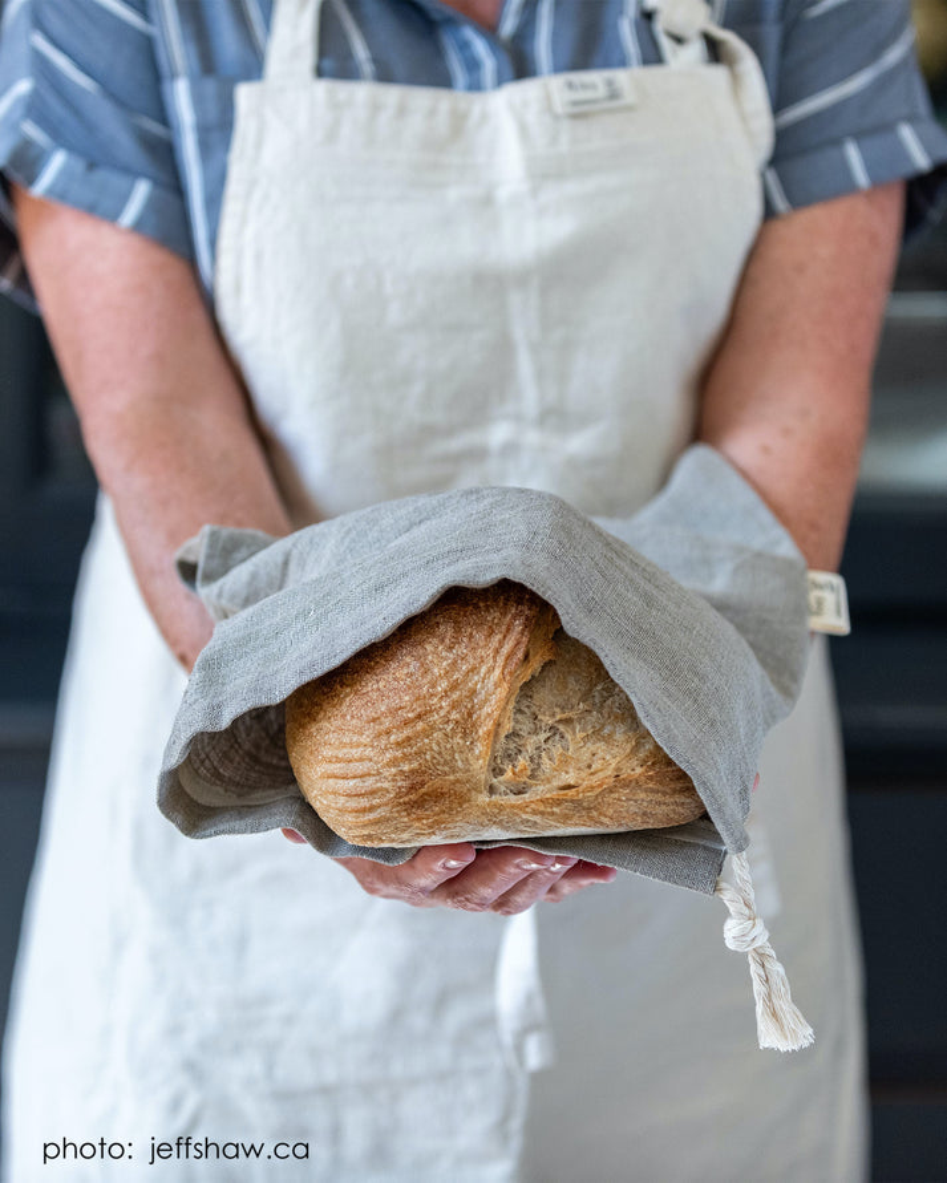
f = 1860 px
The knotted cord tassel — real length, in cm? Use a full sentence.
Answer: Along its longest axis, the knotted cord tassel measures 7.9 centimetres.
Between the crusty bread loaf and the apron label tag @ 590,92, which is further from where the shot was taken? Use a full sentence.
Answer: Of the apron label tag @ 590,92 and the crusty bread loaf, the camera is farther from the apron label tag.
Give the depth of the knotted cord tassel relative to the camera. [cm] Use a full sentence.
Answer: The distance between the lens and the knotted cord tassel is 72.5 centimetres.
How far away from the viewer does the gray linen bread bag sit, in cm? Use a full sentence.
Answer: The gray linen bread bag appears at a camera distance of 67.8 centimetres.
